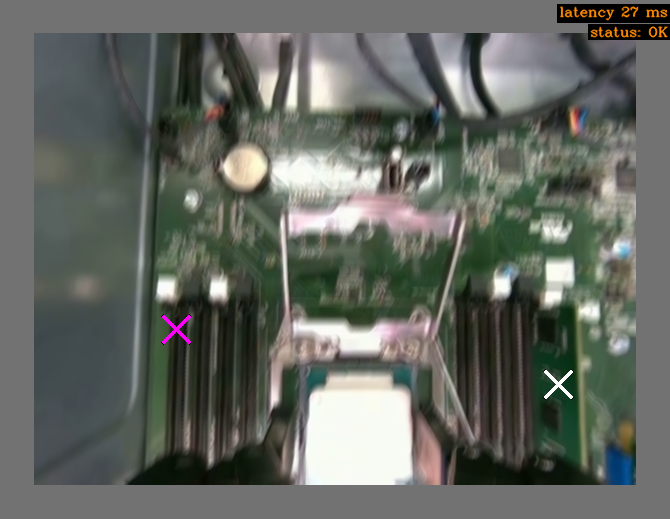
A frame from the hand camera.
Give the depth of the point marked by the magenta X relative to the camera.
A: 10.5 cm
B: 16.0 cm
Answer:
B
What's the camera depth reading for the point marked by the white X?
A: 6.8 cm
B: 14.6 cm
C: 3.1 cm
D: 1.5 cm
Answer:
B
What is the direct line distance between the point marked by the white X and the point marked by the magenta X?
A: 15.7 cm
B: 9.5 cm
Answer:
A
